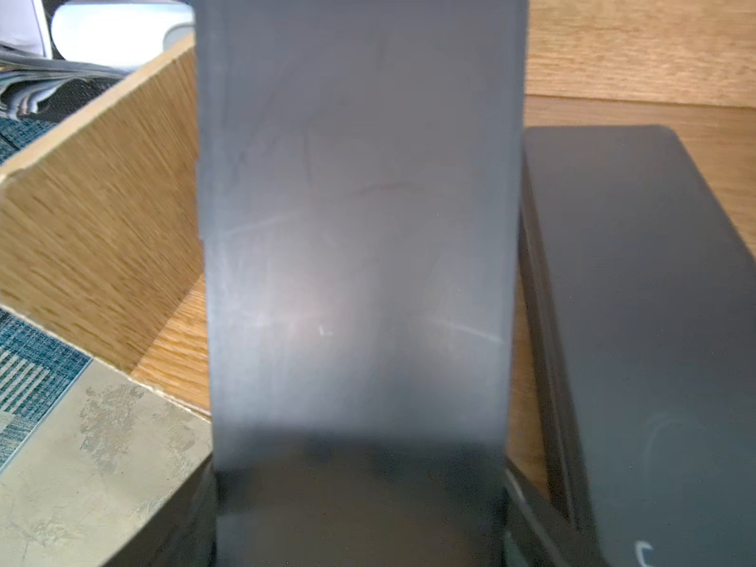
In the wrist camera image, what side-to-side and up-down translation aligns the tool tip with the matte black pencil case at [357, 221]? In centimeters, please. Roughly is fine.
left 0, up 7
